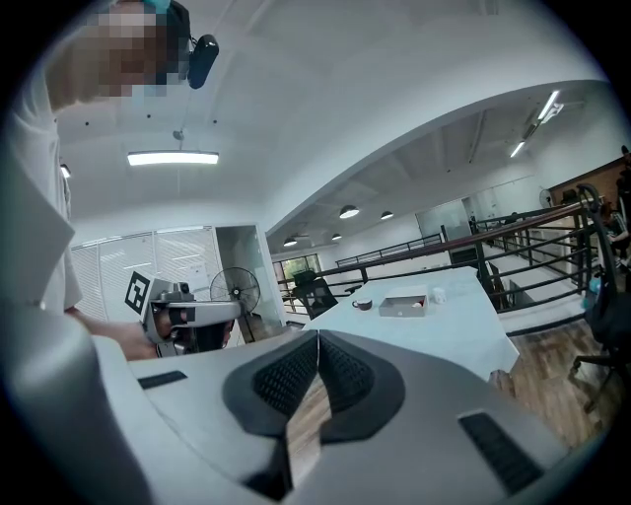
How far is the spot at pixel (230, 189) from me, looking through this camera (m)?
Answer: approximately 2.9 m
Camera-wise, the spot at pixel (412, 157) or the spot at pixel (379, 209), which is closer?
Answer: the spot at pixel (412, 157)
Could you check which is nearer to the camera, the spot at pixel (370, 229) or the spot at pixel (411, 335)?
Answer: the spot at pixel (411, 335)
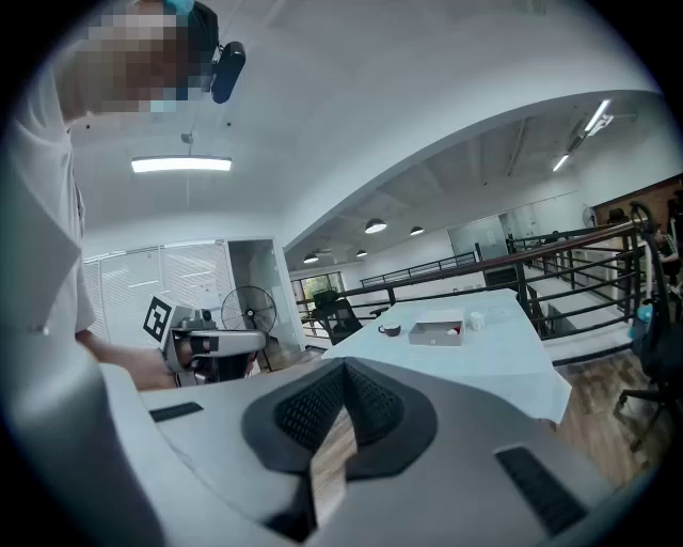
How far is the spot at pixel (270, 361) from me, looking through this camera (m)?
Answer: approximately 2.8 m
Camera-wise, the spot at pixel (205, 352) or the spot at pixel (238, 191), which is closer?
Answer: the spot at pixel (205, 352)
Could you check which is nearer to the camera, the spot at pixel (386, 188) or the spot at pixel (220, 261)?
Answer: the spot at pixel (220, 261)
